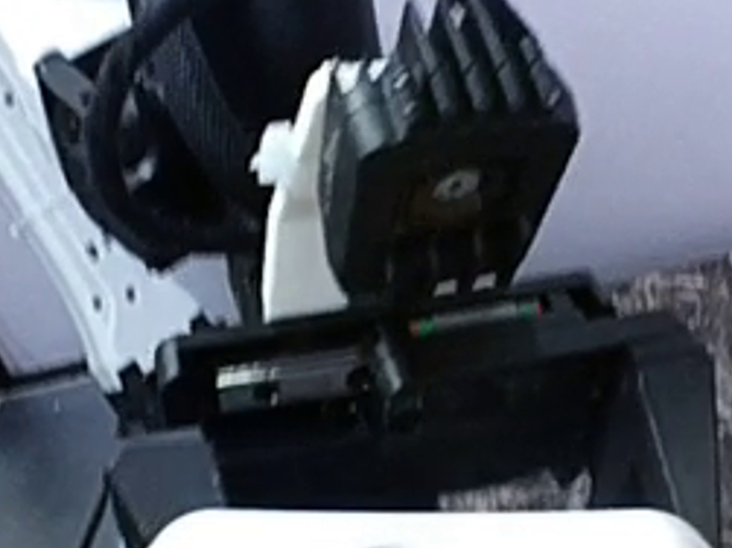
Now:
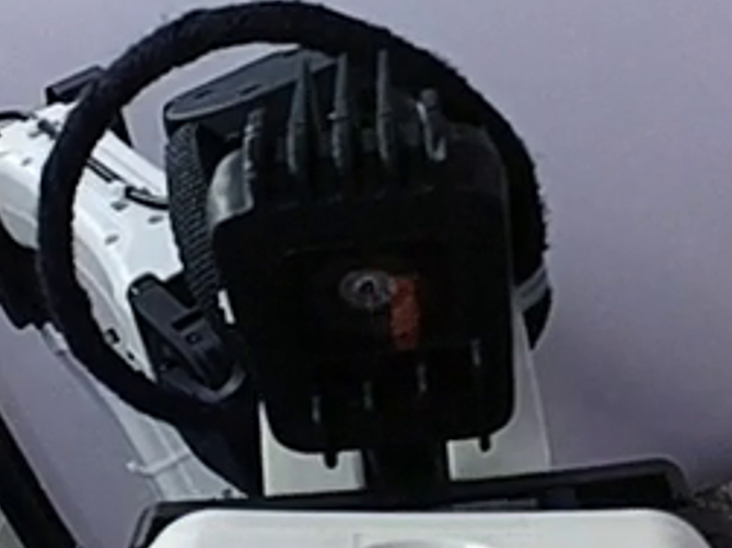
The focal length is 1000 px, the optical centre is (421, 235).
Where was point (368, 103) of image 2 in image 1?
moved
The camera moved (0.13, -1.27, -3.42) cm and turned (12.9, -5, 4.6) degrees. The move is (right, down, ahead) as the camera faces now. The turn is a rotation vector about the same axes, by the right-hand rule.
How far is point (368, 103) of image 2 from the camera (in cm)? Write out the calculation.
In image 1: it moved, so can't triangulate
Depth by eye ≈ 12.7 cm
